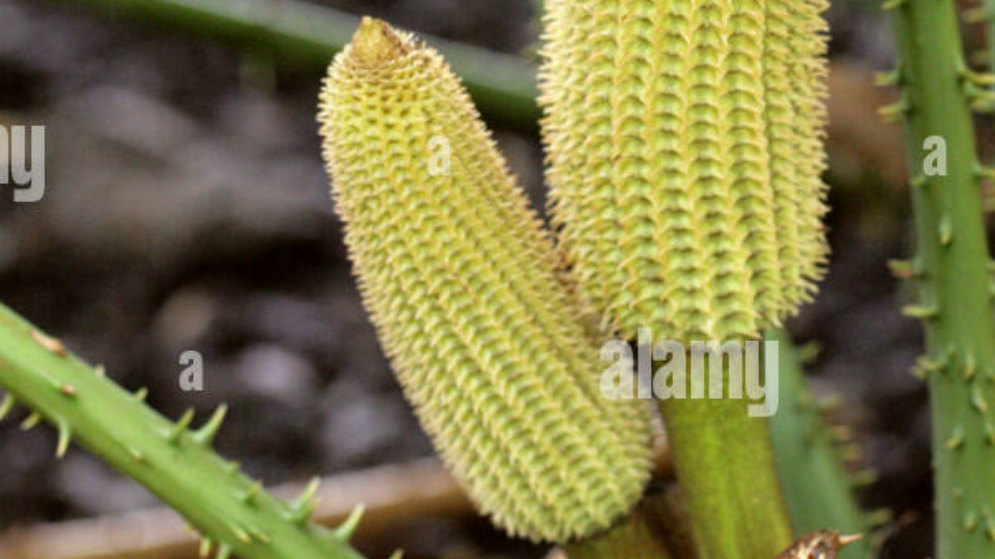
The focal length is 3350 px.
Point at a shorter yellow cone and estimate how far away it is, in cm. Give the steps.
Position in the image: (475, 296)
Endpoints: (354, 38), (589, 536)
Apparent span = √((589 − 354)² + (536 − 38)²) = 551 px
Real span ≈ 12.1 cm
Distance = focal length × real span / apparent span = 3350 × 12.1 / 551 = 73.6 cm
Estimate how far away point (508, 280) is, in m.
0.737
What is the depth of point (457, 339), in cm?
73.4
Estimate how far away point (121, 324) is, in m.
1.270
